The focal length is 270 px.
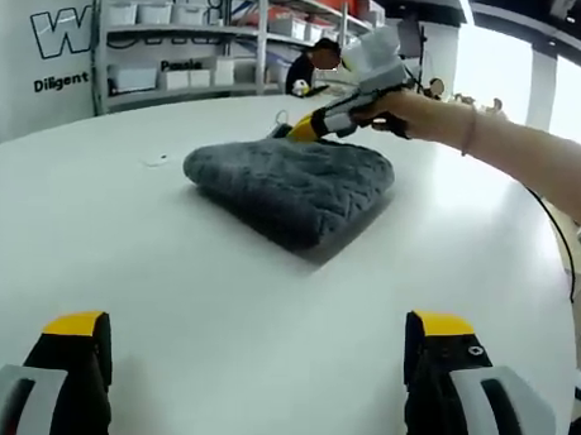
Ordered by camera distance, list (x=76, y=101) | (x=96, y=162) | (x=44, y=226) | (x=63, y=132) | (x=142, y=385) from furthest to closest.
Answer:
(x=76, y=101) → (x=63, y=132) → (x=96, y=162) → (x=44, y=226) → (x=142, y=385)

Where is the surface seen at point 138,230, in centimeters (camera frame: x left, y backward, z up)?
(13.8, -21.9, -1.4)

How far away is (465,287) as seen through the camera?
0.197 metres

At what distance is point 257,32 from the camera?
2.045 m

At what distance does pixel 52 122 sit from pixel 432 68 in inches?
245.70

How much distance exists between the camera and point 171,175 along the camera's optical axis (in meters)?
0.329

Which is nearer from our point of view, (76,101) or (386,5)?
(76,101)

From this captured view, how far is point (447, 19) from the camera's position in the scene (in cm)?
363.0

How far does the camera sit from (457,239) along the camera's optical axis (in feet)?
0.864

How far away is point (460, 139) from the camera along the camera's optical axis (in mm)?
276

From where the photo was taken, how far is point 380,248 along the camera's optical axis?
0.239 m

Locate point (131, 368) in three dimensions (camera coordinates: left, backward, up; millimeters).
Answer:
(84, -112, -87)

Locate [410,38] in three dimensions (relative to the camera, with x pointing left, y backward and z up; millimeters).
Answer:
(-1046, -1682, 1419)

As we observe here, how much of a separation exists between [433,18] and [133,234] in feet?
20.637

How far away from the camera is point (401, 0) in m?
3.582

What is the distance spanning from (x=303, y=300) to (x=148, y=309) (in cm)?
10.4

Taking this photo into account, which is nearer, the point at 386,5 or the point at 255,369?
the point at 255,369

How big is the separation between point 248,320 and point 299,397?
2.35 inches

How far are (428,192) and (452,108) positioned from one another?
0.136 meters

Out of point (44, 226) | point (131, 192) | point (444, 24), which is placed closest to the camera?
point (44, 226)

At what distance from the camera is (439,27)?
3.896 m

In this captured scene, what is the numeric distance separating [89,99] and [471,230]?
8.618ft

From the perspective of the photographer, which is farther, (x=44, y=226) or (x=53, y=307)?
(x=44, y=226)
